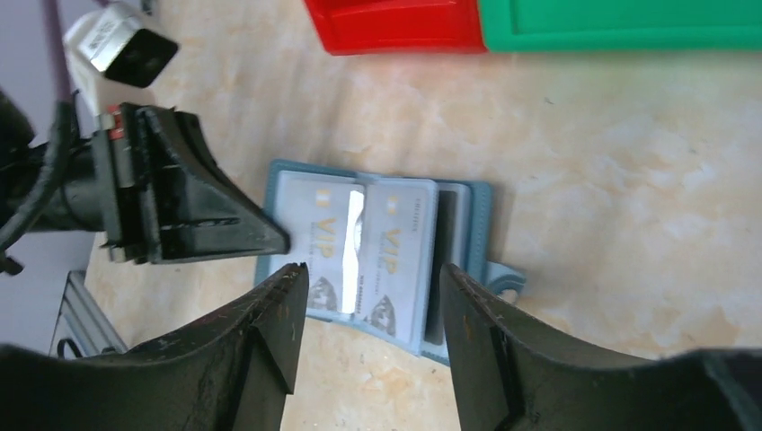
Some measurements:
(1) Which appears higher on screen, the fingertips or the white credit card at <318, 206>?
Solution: the white credit card at <318, 206>
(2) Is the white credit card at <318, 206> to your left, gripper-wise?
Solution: yep
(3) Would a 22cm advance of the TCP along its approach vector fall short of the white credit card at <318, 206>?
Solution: nope
